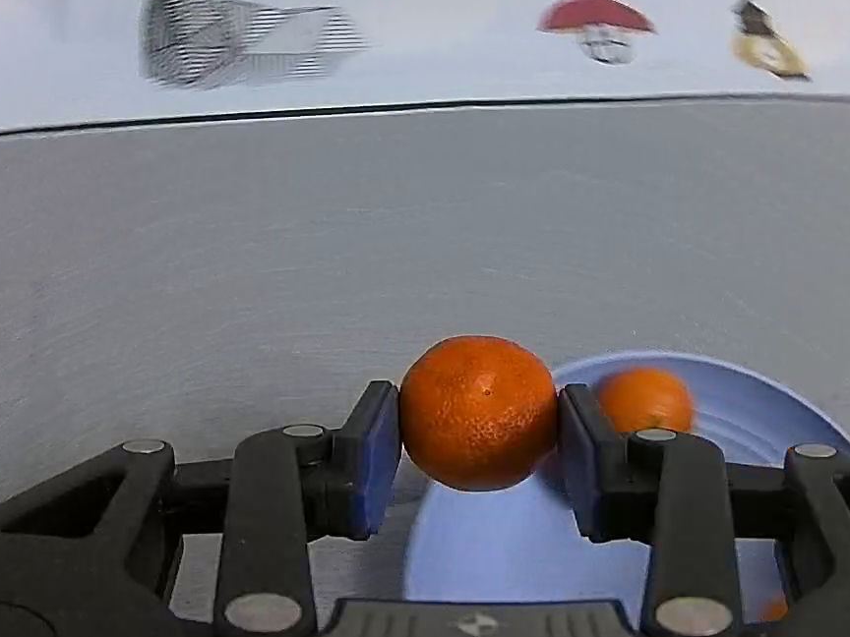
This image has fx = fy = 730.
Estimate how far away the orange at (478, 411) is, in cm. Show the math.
True size ≈ 3.2 cm
Edge pixels: (478, 336), (478, 490)
Size in the image = 490 − 336 = 154 px
Distance from the camera = focal length × true size / size in the image = 730 × 3.2 / 154 = 15.2 cm
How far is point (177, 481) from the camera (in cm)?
8.9
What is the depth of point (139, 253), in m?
0.29
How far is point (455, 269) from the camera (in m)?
0.32
